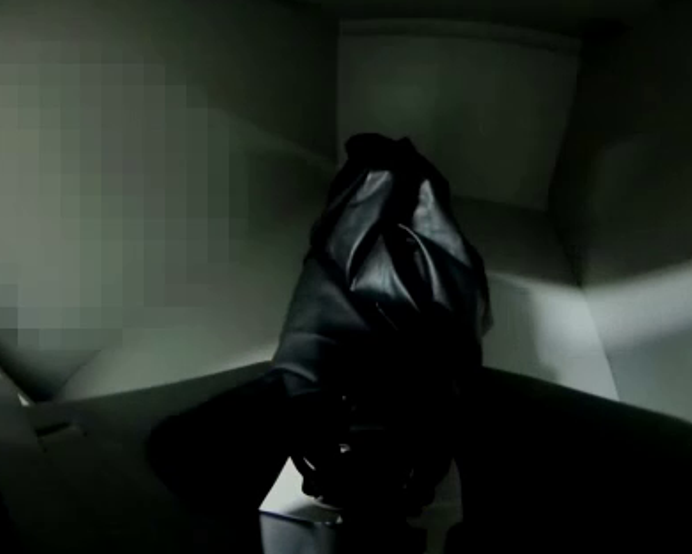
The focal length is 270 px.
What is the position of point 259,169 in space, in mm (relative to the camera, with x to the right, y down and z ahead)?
(-72, -86, 206)

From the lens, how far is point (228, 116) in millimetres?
160

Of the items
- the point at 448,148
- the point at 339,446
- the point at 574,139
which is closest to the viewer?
the point at 339,446

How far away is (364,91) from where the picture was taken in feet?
0.912

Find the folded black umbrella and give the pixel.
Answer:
[387,265]

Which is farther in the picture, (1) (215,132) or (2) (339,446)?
(1) (215,132)

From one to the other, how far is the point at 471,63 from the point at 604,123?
0.511 feet

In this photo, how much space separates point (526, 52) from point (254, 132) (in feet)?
0.940

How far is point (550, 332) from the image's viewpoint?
0.480 ft

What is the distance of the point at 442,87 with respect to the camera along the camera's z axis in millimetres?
244

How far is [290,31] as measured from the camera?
0.179m

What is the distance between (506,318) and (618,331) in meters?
0.073

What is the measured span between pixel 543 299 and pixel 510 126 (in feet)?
0.662

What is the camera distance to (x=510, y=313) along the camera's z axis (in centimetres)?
16.3

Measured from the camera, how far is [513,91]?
21.3 cm

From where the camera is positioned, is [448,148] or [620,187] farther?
[448,148]

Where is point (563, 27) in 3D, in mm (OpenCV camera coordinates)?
(198, -227, 134)

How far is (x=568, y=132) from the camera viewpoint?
204mm
